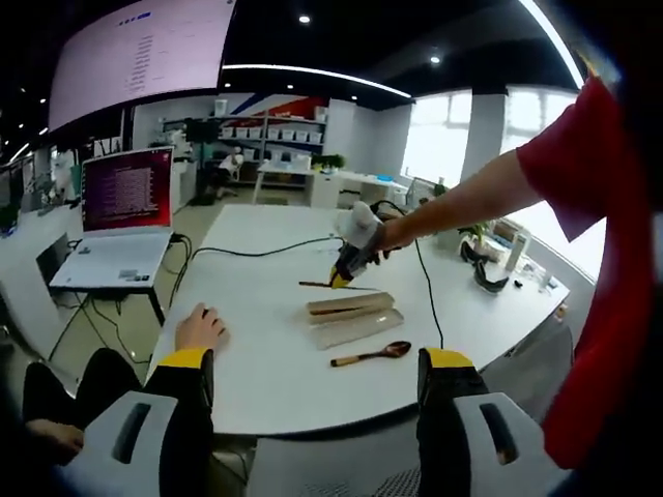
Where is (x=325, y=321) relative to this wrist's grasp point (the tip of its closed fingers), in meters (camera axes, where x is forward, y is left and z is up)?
(0.366, -0.005, -0.112)

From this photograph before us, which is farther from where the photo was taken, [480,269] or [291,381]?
[480,269]

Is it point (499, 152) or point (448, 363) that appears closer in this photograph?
point (448, 363)

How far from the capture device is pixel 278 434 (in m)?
0.241

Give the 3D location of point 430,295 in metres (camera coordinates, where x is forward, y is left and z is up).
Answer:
(0.643, -0.342, -0.144)

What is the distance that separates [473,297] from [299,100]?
6.203 meters

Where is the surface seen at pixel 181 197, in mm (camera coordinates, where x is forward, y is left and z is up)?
(3333, 2628, 993)

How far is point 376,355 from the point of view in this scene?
410 mm

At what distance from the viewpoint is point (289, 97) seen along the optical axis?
192.43 inches

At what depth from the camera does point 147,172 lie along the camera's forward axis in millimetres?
430

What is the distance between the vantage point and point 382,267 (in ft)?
2.514

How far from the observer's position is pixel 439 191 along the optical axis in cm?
104.2

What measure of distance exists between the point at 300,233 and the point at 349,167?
18.049 ft

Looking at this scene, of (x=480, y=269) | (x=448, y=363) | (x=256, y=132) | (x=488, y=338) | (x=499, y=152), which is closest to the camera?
(x=448, y=363)

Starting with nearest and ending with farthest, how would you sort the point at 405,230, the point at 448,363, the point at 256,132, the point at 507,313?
the point at 448,363 → the point at 405,230 → the point at 507,313 → the point at 256,132

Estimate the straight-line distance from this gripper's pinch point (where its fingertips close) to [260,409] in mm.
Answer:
272

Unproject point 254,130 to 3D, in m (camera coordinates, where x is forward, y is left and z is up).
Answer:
(4.880, 1.828, 3.122)

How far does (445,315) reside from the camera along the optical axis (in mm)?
558

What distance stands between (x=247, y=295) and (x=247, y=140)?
562.8cm

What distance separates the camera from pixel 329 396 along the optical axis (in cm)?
31.9

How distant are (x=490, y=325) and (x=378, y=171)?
5668mm

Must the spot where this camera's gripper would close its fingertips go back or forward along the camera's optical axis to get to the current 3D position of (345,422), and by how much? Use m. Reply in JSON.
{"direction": "forward", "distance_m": 0.149}

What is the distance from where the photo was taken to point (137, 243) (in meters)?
0.422

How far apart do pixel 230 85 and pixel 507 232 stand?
6793mm

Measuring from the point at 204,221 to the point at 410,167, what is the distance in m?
4.084

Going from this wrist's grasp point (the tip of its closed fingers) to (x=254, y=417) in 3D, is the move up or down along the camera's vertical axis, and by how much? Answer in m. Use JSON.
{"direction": "down", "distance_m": 0.211}

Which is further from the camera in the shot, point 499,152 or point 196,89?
point 499,152
